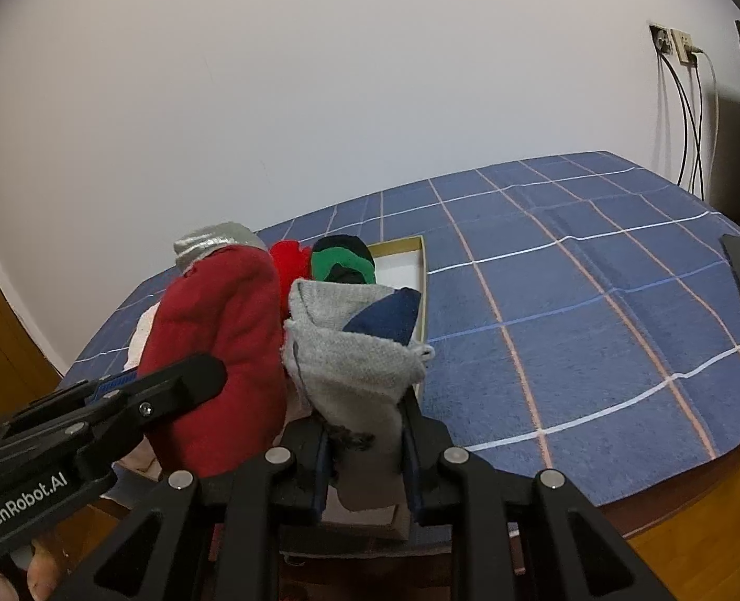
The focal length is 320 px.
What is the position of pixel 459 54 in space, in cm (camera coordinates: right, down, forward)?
(14.5, -39.8, 39.3)

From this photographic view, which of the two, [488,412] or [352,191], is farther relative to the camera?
[352,191]

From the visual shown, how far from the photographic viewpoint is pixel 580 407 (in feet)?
0.441

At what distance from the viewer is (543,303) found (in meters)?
0.204

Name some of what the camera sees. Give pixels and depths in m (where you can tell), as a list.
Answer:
- blue checked tablecloth (569, 317): 0.186 m
- shallow cardboard tray (419, 283)

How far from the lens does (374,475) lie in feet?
0.299

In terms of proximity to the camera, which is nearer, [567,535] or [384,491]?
[567,535]

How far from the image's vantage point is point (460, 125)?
0.468 m

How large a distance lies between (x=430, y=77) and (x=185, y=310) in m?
0.513

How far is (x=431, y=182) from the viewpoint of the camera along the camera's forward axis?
507 millimetres

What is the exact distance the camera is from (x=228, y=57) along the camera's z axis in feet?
1.309

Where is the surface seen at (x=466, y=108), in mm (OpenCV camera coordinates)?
(161, -318, 448)

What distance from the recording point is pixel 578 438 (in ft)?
0.397

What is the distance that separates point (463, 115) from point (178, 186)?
55.6 cm

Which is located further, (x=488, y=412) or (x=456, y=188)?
(x=456, y=188)

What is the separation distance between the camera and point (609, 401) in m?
0.128

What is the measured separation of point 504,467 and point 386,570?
0.072 metres

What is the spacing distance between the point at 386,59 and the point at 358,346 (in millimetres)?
512
